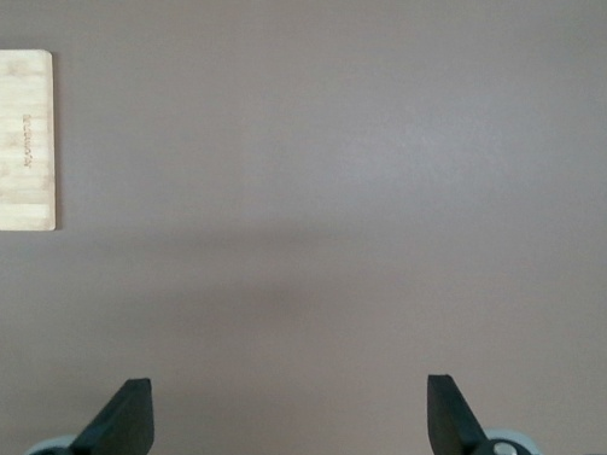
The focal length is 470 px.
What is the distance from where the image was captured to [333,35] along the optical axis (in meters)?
0.595

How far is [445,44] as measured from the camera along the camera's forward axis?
0.583 m

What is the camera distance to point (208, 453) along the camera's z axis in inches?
25.80

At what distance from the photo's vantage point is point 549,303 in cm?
59.8

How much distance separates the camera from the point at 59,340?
0.661 m

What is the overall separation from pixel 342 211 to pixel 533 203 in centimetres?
24.8

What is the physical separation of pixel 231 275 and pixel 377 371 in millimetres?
233

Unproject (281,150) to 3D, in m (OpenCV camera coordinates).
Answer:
(-0.028, -0.102, 0.613)

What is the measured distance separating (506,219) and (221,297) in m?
0.389

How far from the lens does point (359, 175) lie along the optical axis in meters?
0.607

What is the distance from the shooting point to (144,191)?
0.634 m

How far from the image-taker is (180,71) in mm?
616

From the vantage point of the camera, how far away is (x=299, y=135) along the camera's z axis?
60.9 cm

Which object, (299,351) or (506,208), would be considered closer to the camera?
(506,208)

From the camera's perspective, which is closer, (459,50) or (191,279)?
(459,50)

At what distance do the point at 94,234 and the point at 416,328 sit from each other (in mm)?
452

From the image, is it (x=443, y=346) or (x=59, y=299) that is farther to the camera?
(x=59, y=299)

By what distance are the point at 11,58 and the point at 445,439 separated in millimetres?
715

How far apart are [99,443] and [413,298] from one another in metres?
0.534

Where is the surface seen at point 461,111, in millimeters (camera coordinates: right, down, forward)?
(203, -149, 588)

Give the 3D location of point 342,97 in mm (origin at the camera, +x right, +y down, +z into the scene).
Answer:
(50, -169, 600)
